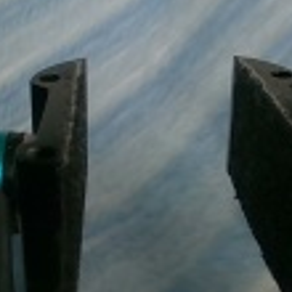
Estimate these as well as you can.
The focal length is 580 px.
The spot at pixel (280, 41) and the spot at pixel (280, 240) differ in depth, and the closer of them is the spot at pixel (280, 240).
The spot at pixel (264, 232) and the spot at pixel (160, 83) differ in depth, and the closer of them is the spot at pixel (264, 232).
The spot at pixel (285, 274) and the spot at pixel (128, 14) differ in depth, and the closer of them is the spot at pixel (285, 274).
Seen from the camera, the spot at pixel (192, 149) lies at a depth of 154 mm.
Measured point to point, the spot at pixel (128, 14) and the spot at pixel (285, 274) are 112 mm apart.
